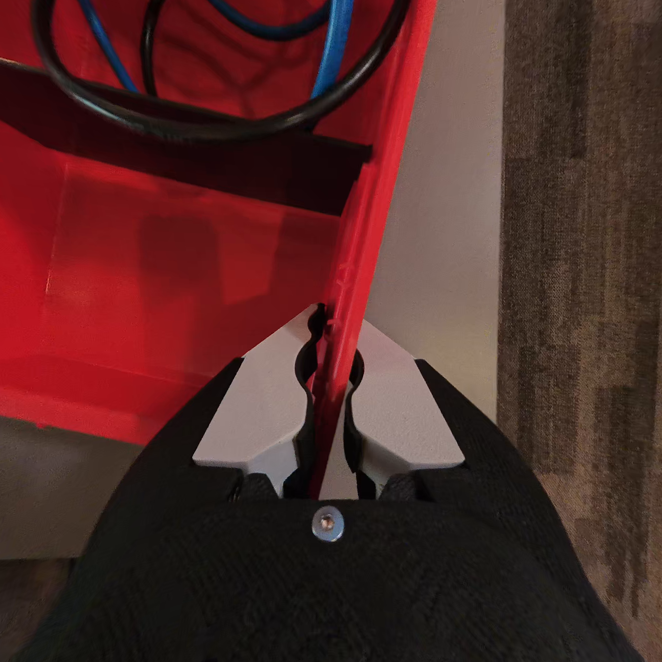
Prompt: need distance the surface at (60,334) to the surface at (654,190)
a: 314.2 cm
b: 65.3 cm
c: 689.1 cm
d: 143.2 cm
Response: d

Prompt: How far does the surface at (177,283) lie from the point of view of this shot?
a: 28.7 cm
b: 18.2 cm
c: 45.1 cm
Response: b

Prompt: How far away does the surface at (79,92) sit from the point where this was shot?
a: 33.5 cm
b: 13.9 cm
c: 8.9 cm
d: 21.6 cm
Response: c

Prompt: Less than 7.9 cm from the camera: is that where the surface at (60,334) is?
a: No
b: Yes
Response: a

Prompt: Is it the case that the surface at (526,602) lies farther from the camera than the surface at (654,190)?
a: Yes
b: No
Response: b

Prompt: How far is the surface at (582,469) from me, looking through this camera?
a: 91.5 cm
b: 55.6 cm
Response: a

